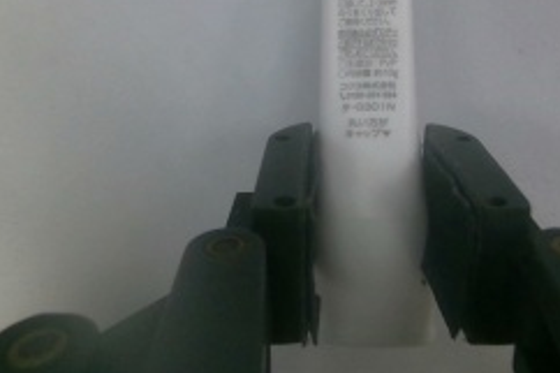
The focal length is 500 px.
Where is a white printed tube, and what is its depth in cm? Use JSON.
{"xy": [376, 302], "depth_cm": 8.3}
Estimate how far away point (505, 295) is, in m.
0.071
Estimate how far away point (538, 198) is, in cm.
12.6
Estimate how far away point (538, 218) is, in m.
0.126
